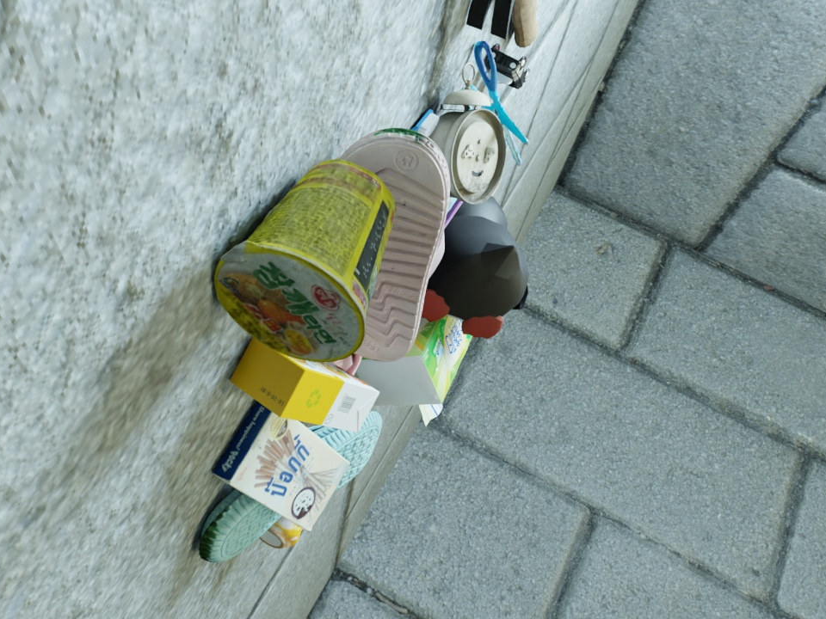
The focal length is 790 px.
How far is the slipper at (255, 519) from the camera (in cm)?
85.2
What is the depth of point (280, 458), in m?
0.739
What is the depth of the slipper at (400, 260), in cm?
64.5
